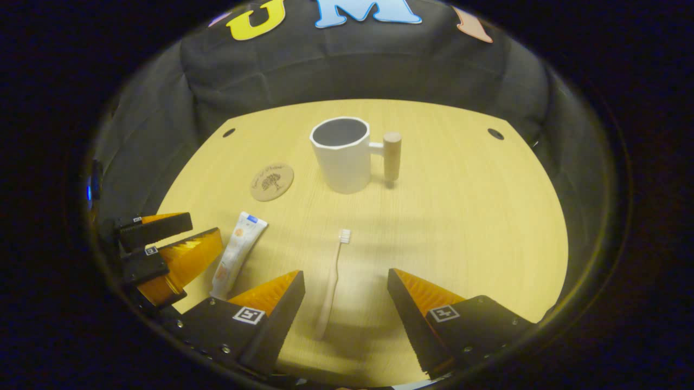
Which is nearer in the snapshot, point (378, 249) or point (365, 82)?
point (378, 249)

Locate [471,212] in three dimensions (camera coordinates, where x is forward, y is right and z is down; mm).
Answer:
(210, 188, 0)

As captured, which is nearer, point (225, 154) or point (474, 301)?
point (474, 301)

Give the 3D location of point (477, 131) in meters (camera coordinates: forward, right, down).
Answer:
(0.312, 0.346, -0.231)

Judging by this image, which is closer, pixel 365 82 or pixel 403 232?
pixel 403 232

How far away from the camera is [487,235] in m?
0.18

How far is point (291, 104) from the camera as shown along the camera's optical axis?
1.968 ft

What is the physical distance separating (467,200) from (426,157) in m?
0.12

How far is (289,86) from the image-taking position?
21.30 inches

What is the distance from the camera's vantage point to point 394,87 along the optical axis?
47.3cm

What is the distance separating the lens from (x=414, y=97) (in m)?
0.49

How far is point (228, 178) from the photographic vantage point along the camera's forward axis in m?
0.35

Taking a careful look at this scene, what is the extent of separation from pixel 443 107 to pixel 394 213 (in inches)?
19.16

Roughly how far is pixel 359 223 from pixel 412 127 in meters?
0.31

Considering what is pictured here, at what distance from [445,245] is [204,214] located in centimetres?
44.7

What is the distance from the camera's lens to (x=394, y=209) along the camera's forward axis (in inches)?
9.57

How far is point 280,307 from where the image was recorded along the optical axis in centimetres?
8.8
